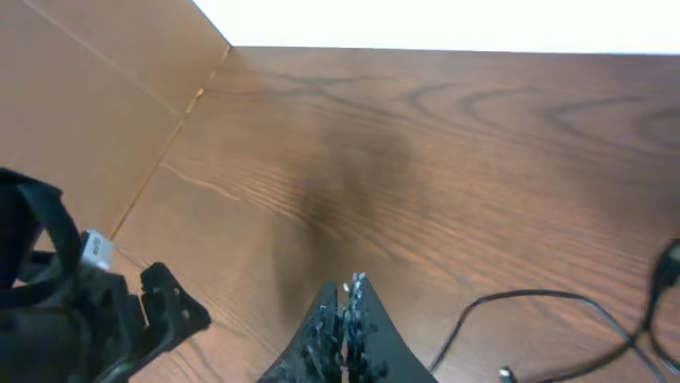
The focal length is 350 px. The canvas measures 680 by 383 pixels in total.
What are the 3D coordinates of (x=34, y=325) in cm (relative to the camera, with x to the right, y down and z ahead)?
(-17.3, 7.7, 19.5)

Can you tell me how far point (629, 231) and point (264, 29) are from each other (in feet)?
2.319

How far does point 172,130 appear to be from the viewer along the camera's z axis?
786 millimetres

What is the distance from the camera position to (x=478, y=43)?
52.3 cm

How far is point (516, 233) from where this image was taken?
1.329 feet

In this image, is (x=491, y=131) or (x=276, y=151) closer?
(x=491, y=131)

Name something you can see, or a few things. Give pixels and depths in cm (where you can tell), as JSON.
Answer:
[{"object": "cardboard wall", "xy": [96, 96], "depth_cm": 65.0}, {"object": "cable", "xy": [532, 293]}]

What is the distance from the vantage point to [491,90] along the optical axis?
1.633 ft

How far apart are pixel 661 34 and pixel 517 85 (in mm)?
153

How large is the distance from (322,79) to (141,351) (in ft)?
1.802

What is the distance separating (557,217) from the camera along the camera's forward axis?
394 mm

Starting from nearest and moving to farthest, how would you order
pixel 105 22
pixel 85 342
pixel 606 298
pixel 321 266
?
pixel 85 342, pixel 606 298, pixel 321 266, pixel 105 22

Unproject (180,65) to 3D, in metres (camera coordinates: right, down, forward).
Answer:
(-0.348, -0.276, 0.760)

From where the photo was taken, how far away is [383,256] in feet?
1.519

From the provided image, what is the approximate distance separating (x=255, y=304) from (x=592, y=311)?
16.55 inches

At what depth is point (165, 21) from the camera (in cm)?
71.0

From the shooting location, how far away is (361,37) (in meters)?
0.624

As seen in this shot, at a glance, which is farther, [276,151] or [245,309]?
[276,151]
